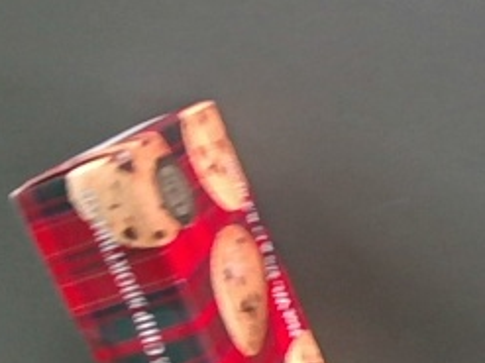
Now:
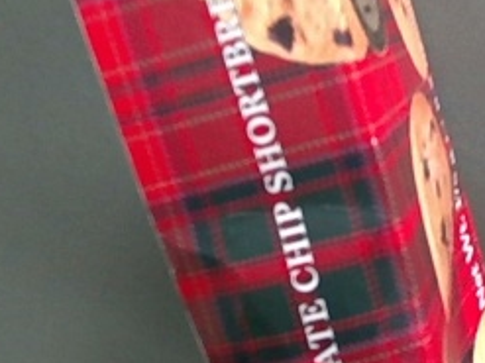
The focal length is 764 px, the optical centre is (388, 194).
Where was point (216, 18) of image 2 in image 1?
[97, 229]
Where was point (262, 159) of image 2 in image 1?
[126, 293]
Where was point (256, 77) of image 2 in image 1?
[122, 253]
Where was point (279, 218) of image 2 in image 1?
[138, 320]
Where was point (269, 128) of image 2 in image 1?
[131, 277]
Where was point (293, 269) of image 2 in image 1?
[149, 344]
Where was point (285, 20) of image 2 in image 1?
[130, 228]
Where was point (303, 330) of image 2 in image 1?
out of view
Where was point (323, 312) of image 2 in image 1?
out of view
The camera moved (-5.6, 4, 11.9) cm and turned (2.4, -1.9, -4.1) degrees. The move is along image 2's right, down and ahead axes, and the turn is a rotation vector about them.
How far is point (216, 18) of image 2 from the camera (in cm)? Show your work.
Same point in image 1: (97, 229)
Lens distortion: small
Without the rotation = (97, 229) rotated by (-2.4, 1.9, 4.1) degrees = (122, 241)
Disparity in y = 241 - 18 = 223 px
Pixels from centre = 241 - 194 = 47 px
Depth = (focal length × move down - pixels from centre × move ahead) / disparity = (764 × 4 - 47 × 11.9) / 223 = (3056 - 559.3) / 223 = 2496.7 / 223 = 11.2 cm
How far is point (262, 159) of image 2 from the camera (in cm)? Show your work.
Same point in image 1: (126, 293)
Lens distortion: small
Without the rotation = (126, 293) rotated by (-2.4, 1.9, 4.1) degrees = (145, 306)
Disparity in y = 306 - 159 = 147 px
Pixels from centre = 306 - 194 = 112 px
Depth = (focal length × move down - pixels from centre × move ahead) / disparity = (764 × 4 - 112 × 11.9) / 147 = (3056 - 1332.8) / 147 = 1723.2 / 147 = 11.7 cm
